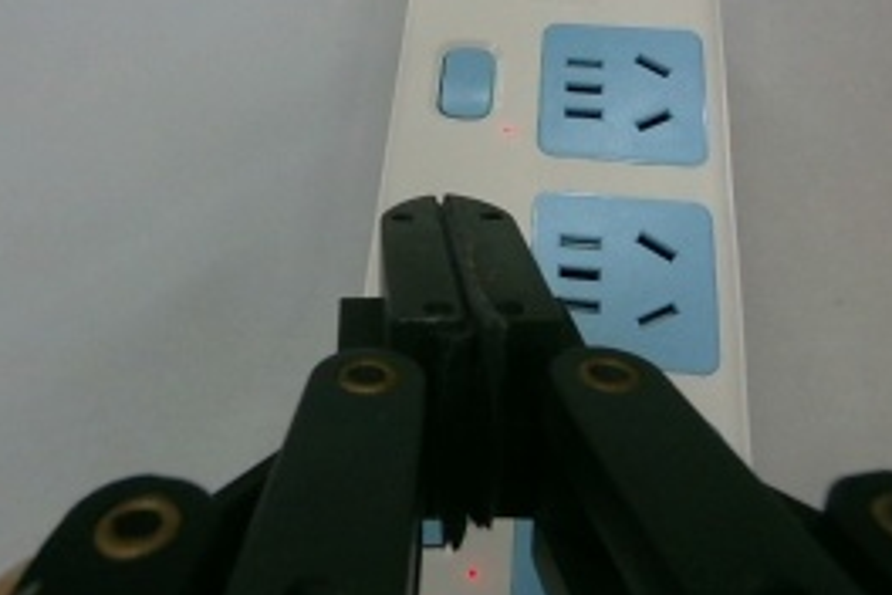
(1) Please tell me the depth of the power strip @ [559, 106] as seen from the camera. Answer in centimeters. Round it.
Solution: 16 cm
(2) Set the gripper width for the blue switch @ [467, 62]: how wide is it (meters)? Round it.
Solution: 0.01 m
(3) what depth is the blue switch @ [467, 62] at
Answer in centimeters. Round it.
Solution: 16 cm
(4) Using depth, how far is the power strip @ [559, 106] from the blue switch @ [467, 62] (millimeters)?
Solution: 23 mm
